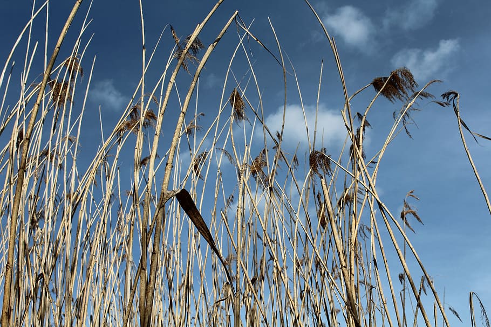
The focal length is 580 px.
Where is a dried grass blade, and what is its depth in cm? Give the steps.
Position in the image: (201, 226)
Edges: (181, 190), (234, 292)
Size in the image = sqrt((234 - 181)**2 + (292 - 190)**2) = 115 px
Actual size ~ 24.0 cm
Distance = focal length * actual size / size in the image = 580 * 24.0 / 115 = 121.0 cm
